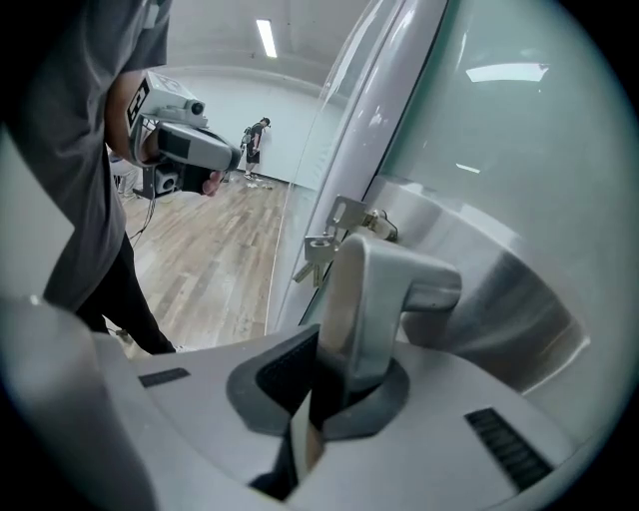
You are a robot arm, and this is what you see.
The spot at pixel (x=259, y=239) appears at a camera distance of 187.5 cm.
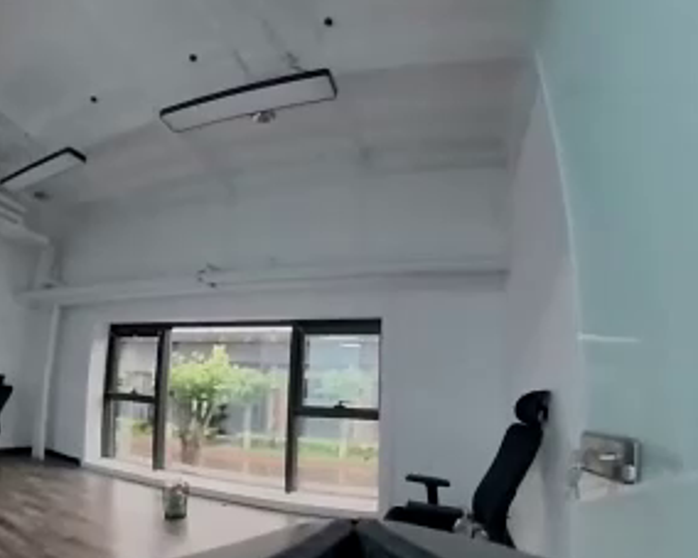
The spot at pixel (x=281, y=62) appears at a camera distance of 278.1 cm.
